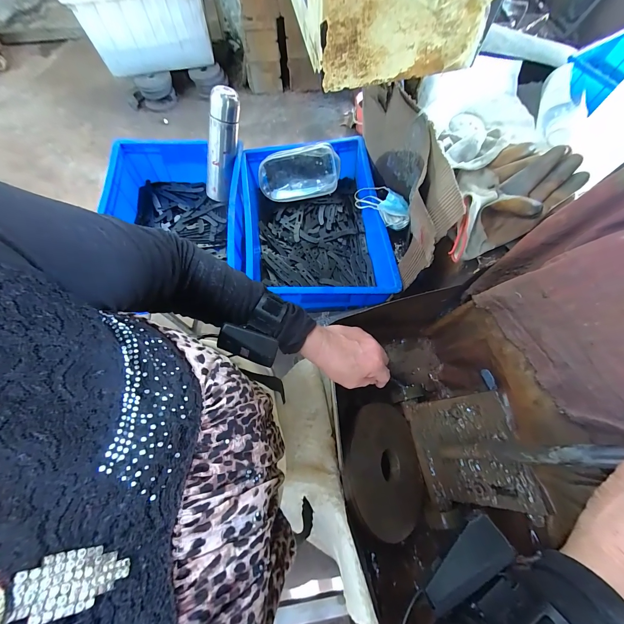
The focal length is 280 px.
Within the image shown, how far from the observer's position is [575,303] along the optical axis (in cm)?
29.5

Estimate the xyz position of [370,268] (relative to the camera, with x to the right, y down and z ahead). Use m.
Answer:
(0.138, -0.102, 0.666)

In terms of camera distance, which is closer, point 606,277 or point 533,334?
point 606,277

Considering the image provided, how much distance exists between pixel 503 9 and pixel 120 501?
2.747 metres

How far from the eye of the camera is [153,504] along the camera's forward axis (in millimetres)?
156

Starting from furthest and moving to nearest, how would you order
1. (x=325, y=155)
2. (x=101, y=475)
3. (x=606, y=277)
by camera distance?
(x=325, y=155) → (x=606, y=277) → (x=101, y=475)

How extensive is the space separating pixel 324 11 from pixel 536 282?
36.6 centimetres

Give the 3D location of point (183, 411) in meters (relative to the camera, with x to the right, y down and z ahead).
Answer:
(-0.083, 0.064, 0.182)

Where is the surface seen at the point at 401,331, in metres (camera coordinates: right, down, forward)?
(0.181, 0.039, 0.571)

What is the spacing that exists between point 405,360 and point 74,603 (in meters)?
0.570

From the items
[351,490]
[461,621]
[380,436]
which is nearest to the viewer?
[461,621]

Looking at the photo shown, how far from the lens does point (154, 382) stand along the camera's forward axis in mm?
180

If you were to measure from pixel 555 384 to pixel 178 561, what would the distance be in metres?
0.376

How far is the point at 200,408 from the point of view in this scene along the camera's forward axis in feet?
0.614

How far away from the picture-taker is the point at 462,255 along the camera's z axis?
0.412 m

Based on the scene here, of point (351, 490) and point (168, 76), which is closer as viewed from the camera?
point (351, 490)

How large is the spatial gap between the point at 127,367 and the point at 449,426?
46.2 cm

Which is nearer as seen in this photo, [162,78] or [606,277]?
[606,277]

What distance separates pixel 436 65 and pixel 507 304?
1.012 feet

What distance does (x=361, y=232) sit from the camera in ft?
2.316

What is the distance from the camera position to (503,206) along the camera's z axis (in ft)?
1.283

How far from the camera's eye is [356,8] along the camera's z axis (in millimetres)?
284

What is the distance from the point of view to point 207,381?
7.80 inches
